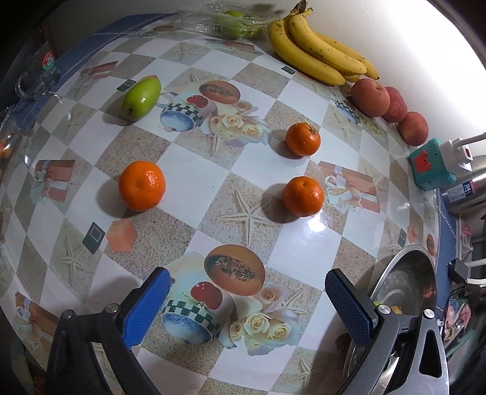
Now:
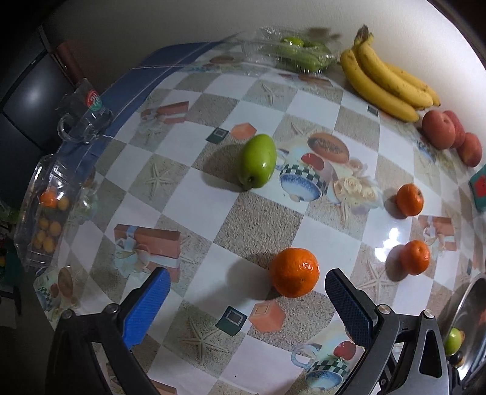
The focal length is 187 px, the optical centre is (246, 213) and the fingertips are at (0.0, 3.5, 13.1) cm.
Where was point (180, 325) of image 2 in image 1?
[60, 244]
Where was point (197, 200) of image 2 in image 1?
[93, 134]
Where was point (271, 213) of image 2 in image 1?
[143, 141]
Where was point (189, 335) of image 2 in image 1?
[65, 253]
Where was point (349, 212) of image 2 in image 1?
[221, 143]
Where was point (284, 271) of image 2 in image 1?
[125, 179]
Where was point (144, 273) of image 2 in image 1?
[46, 197]
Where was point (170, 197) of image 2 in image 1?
[76, 133]
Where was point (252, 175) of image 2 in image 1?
[130, 107]
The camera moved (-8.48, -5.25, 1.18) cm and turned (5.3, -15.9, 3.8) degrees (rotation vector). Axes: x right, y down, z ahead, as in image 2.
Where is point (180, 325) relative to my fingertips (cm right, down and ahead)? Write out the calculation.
Same point in image 1: (60, 244)
Lens distortion: too large to triangulate
Estimated depth ≈ 14.8 cm
Right of the camera ≈ -6.3 cm
Down from the camera ≈ 10.7 cm
From the fingertips = (right, down, depth) − fingertips = (-6.3, 10.7, 14.8) − (0.0, 3.5, 13.1) = (-6.3, 7.2, 1.7) cm
Between the fingers? no
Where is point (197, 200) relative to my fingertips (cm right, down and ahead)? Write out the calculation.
Same point in image 1: (93, 134)
Lens distortion: too large to triangulate
Estimated depth ≈ 18.8 cm
Right of the camera = (x − centre x) × depth ÷ focal length = (197 − 246) × 18.8 ÷ 187 = -4.9 cm
Down from the camera = (y − centre y) × depth ÷ focal length = (200 − 213) × 18.8 ÷ 187 = -1.3 cm
From the fingertips = (right, down, depth) − fingertips = (-4.9, -1.3, 18.8) − (0.0, 3.5, 13.1) = (-4.9, -4.8, 5.7) cm
Between the fingers? no
